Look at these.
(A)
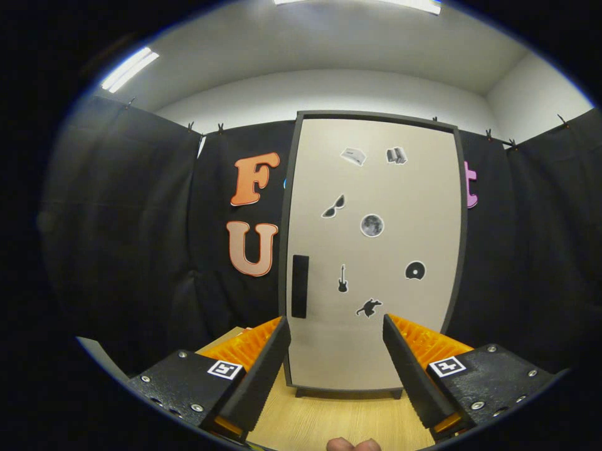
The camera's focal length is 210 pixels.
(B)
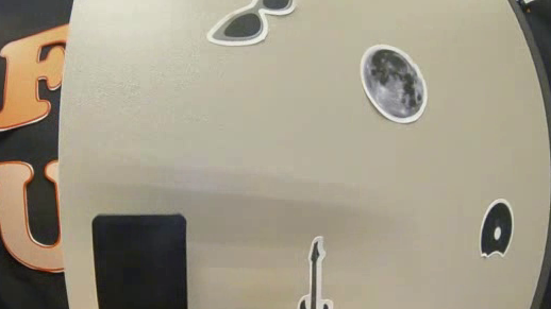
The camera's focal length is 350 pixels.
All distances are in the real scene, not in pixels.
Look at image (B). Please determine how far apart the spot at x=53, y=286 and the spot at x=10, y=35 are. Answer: Approx. 772 mm
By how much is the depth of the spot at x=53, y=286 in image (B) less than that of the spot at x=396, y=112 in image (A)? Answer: 422 mm
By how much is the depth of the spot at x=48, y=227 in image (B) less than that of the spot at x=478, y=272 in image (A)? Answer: 135 mm
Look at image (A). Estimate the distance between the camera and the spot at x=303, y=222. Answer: Approx. 403 mm
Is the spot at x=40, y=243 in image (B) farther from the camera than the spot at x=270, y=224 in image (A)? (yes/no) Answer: No
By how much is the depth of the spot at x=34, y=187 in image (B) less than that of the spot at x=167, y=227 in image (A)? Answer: 331 mm
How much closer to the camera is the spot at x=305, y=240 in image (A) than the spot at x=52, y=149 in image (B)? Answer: 230 mm
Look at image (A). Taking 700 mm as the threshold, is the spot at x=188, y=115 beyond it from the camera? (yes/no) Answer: Yes
